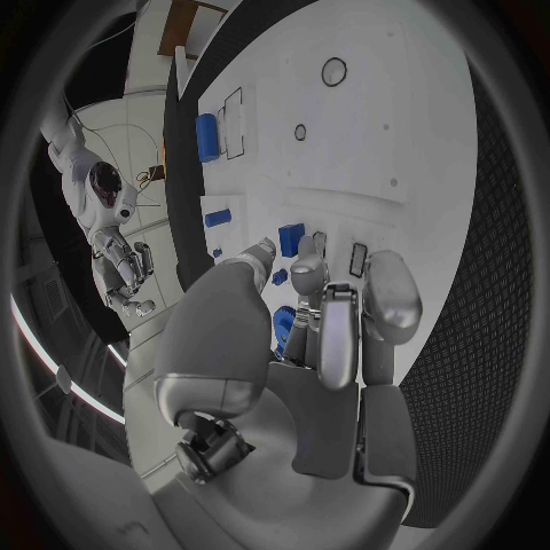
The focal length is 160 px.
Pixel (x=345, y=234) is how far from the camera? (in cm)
11.3

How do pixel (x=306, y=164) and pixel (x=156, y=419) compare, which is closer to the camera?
pixel (x=306, y=164)

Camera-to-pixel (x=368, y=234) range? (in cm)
10.0

